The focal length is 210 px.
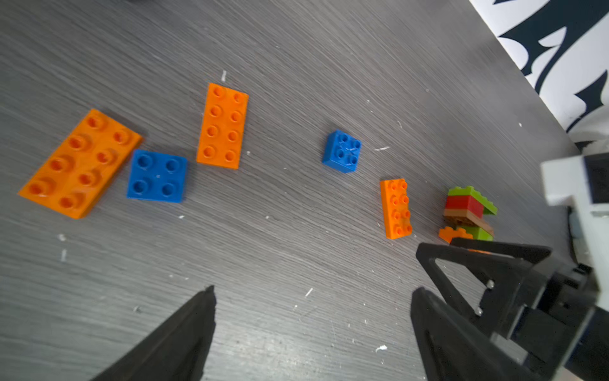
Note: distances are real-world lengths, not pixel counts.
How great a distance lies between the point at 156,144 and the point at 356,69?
0.221 m

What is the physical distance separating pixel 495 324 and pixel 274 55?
0.886ft

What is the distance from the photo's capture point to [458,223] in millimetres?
298

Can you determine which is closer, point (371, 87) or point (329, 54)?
point (329, 54)

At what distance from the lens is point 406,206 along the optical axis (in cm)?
25.7

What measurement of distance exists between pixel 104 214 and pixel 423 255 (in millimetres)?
256

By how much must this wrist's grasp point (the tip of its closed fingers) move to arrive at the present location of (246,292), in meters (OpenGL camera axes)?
(-0.055, -0.038, -0.089)

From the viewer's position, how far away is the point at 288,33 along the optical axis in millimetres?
223

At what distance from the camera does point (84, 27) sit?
154mm

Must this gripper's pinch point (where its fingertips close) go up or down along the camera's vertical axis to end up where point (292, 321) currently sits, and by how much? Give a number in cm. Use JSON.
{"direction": "down", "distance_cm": 7.0}

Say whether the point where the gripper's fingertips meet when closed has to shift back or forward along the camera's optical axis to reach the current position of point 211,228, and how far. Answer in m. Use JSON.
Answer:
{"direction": "forward", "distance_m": 0.082}

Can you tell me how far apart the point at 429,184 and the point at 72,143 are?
0.354 metres

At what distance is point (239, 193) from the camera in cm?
18.9

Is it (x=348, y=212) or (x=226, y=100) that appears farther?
(x=348, y=212)

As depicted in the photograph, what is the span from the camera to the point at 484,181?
1.145ft

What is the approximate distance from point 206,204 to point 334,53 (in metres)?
0.205

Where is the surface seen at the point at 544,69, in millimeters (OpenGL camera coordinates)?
(507, 231, -458)

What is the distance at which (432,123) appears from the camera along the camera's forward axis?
1.008ft

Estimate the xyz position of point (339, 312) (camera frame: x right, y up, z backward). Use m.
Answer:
(0.030, -0.124, -0.219)

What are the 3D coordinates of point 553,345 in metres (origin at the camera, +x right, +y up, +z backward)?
(0.141, -0.088, -0.123)

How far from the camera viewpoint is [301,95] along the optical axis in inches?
8.78

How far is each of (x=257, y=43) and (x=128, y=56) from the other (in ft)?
0.345

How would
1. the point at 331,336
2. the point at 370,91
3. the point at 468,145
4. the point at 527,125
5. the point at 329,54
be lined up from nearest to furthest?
the point at 331,336 → the point at 329,54 → the point at 370,91 → the point at 468,145 → the point at 527,125

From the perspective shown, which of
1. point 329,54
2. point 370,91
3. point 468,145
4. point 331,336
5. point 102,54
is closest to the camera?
point 102,54

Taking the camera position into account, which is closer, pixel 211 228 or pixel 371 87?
pixel 211 228

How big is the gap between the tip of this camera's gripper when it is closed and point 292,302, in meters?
0.119

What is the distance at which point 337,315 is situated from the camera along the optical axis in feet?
0.714
